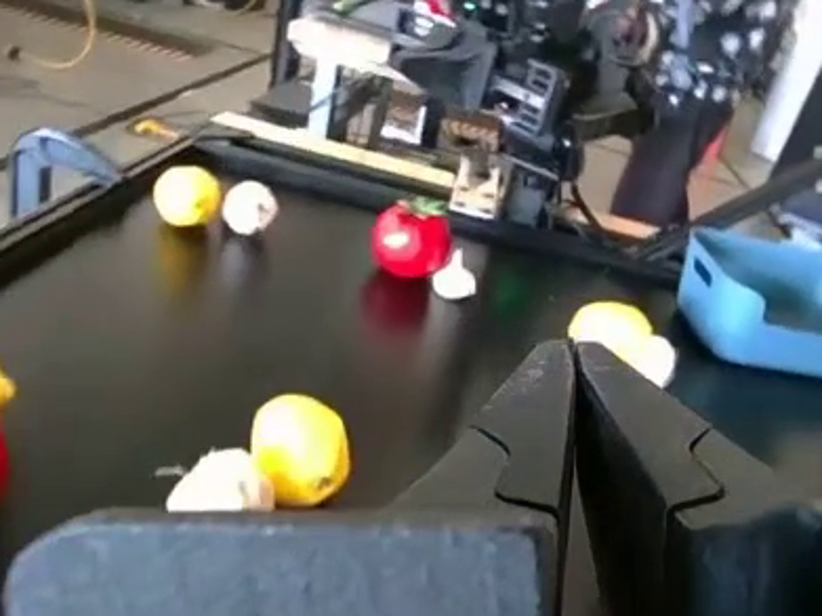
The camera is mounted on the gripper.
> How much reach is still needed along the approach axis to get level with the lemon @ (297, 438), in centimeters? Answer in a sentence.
The lemon @ (297, 438) lies ahead of the gripper tips, along the gripper axis, by 19.3cm.
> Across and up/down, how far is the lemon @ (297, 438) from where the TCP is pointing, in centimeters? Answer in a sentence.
To aim the arm at the lemon @ (297, 438), jog it 12.0cm to the left and 14.7cm down.
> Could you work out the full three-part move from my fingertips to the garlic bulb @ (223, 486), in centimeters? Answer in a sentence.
I can touch the garlic bulb @ (223, 486) with my fingertips by moving 14.3cm to the left, 14.8cm down and 15.7cm forward.
